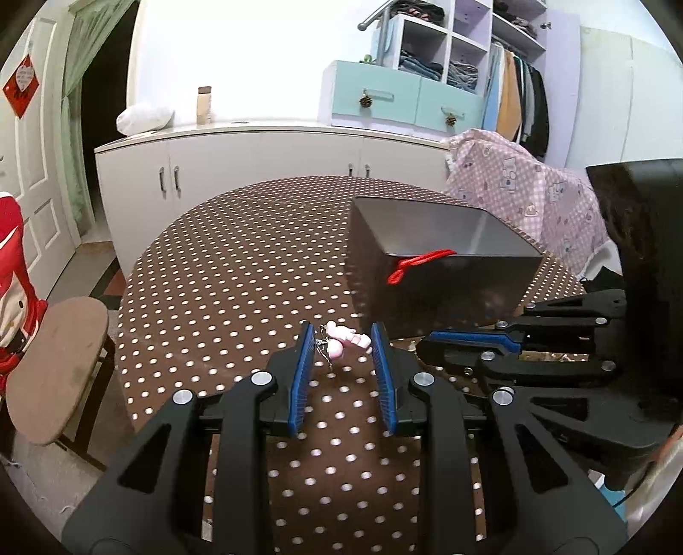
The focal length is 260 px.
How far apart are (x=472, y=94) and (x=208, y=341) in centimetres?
135.6

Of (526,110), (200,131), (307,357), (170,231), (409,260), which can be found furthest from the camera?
(526,110)

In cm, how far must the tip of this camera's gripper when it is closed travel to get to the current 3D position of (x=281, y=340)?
5.2

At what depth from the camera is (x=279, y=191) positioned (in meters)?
0.398

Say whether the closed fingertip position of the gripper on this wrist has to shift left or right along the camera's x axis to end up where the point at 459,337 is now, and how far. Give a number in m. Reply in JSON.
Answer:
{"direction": "right", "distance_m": 0.065}

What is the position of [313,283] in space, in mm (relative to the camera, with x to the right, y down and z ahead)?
(-24, 16, 216)

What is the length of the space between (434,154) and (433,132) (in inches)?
5.49

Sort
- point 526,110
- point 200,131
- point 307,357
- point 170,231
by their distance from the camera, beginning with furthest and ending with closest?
point 526,110 > point 200,131 > point 170,231 > point 307,357

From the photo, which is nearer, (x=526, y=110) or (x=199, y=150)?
(x=199, y=150)

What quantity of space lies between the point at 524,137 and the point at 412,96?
0.665 meters

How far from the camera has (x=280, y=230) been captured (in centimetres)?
28.6

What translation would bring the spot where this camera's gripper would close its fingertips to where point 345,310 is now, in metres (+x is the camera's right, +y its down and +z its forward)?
(0.002, -0.001, 0.062)

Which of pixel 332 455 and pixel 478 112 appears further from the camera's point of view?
pixel 478 112

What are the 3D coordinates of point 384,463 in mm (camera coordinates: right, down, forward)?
(20, 97, 101)

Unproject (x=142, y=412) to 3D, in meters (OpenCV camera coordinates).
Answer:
(-0.111, 0.082, 0.097)

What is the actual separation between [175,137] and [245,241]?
84.2 cm

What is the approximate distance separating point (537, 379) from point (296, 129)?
38.14 inches

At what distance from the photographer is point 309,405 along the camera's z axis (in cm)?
12.5

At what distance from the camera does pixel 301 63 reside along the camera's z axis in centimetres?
103.6

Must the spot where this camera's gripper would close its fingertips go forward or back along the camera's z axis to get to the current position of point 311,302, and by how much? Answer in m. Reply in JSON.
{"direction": "forward", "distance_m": 0.065}

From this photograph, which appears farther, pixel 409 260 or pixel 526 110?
pixel 526 110

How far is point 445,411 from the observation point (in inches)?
2.42

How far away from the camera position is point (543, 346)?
113mm

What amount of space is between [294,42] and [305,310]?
139.6cm

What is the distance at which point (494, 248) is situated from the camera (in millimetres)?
160

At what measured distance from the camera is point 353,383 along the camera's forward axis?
141 millimetres

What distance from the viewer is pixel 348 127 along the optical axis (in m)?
0.956
